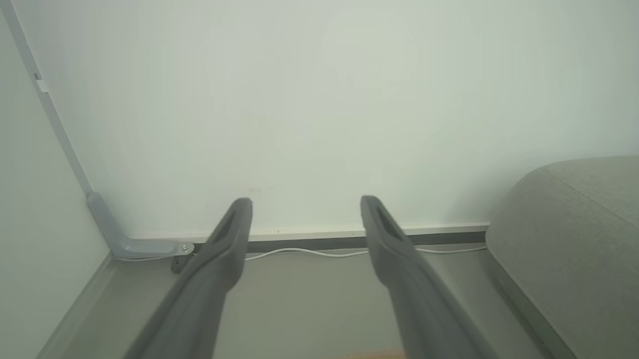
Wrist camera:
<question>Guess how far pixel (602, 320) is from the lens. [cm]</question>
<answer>Roughly 39.0 cm</answer>
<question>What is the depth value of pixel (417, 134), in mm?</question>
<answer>Roughly 645 mm</answer>
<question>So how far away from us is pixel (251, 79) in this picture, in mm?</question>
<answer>Roughly 548 mm</answer>
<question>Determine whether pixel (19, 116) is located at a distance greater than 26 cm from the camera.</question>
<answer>Yes</answer>
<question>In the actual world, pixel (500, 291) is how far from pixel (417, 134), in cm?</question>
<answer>Roughly 45.9 cm</answer>
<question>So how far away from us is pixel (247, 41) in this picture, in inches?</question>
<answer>Roughly 20.1 in</answer>
